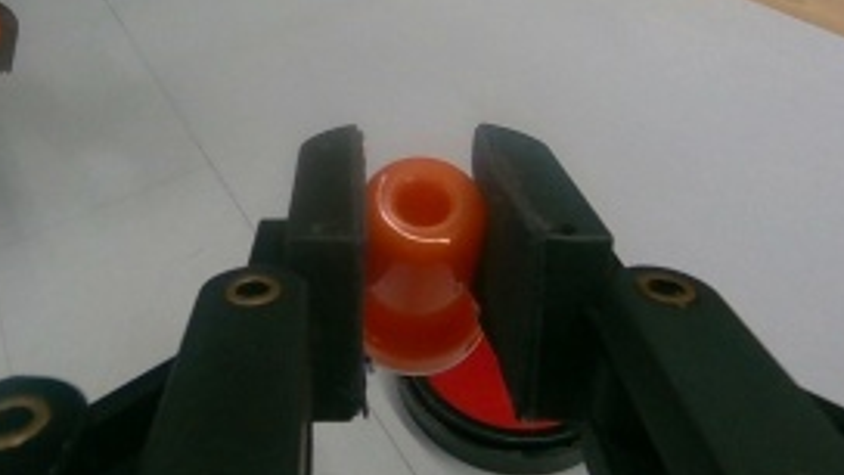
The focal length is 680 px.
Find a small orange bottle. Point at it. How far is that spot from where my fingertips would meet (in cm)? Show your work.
Where the fingertips would meet: pixel (411, 196), depth ≈ 11.2 cm
Small orange bottle: pixel (426, 215), depth ≈ 9.7 cm
Forward = object depth − fingertip depth = 9.7 − 11.2 = -1.5 cm
Right of the fingertips ≈ 0.1 cm
Down from the fingertips ≈ 0.2 cm
Straight-line distance = √(forward² + right² + down²) = √((-1.5)² + 0.1² + 0.2²) = 1.5 cm
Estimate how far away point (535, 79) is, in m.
0.320
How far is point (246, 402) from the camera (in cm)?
5.6
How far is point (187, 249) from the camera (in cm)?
25.1
